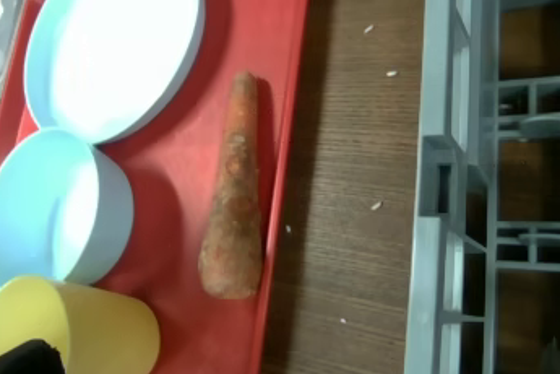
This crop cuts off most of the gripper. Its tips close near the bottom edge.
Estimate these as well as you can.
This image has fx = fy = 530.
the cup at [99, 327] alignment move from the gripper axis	left by 11 cm, then down by 12 cm
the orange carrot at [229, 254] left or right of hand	left
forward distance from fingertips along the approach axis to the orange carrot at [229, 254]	17 cm
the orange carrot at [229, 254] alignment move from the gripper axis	left by 4 cm, then down by 9 cm
